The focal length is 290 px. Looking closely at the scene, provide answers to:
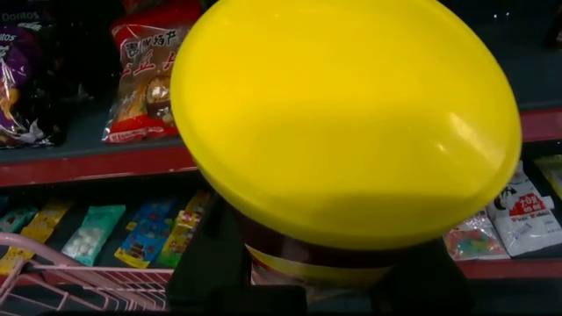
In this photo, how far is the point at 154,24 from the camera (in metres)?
0.52

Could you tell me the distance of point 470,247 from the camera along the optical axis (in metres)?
0.65

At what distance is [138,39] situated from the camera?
20.17 inches

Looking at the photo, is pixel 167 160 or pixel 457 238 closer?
pixel 167 160

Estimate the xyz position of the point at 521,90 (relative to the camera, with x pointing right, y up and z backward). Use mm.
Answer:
(329, 104, -395)

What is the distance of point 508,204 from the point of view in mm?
680

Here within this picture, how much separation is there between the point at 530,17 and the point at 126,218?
3.730ft

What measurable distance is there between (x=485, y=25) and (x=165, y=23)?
623 mm

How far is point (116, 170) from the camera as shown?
473 millimetres

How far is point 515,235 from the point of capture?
645 mm

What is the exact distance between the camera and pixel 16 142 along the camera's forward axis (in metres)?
0.52

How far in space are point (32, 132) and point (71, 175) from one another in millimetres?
113

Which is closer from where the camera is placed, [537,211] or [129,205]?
[537,211]

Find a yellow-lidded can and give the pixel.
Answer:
(342, 114)

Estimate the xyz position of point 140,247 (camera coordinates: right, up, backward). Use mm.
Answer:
(-398, -230, -785)

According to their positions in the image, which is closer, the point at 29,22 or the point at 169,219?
the point at 29,22

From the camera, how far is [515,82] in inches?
16.32

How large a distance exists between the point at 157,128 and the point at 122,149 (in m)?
0.07
